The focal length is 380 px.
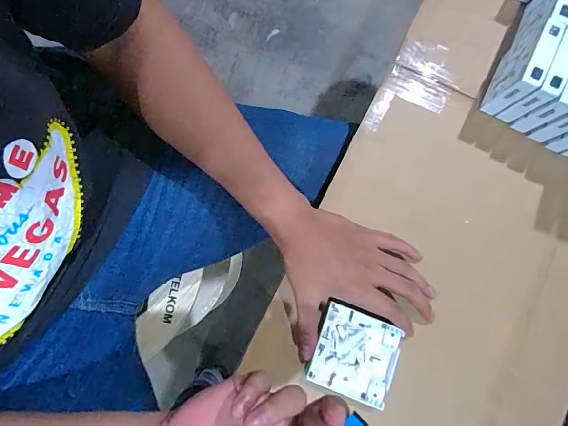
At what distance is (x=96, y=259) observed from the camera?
382 mm

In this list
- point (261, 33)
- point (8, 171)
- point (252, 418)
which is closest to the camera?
point (8, 171)

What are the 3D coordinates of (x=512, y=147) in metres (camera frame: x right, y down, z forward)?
(0.284, -0.085, 0.491)

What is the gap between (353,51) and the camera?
1.316 m

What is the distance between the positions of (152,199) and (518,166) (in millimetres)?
443

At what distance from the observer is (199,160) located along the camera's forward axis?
0.390 meters

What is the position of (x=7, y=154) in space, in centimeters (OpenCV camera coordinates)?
(-17.7, -3.7, 23.0)

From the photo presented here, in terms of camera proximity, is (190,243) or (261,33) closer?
(190,243)

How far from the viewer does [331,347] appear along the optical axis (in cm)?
44.3

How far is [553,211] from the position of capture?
48.1cm

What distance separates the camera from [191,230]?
0.434 meters

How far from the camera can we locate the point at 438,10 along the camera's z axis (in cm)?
52.4

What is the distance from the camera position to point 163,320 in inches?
20.68

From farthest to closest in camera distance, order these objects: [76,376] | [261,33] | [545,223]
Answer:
[261,33] → [545,223] → [76,376]

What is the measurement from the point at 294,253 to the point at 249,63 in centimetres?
107.7

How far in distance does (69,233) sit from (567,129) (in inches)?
20.96

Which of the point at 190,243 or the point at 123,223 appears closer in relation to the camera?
the point at 123,223

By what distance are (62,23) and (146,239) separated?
0.224 m

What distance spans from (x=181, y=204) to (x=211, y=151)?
0.251 feet

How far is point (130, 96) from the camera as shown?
0.353 m

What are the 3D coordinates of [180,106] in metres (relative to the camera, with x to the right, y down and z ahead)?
(-0.101, -0.104, 0.356)

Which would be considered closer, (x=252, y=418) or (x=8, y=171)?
(x=8, y=171)

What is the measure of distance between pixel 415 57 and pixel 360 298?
1.066 ft
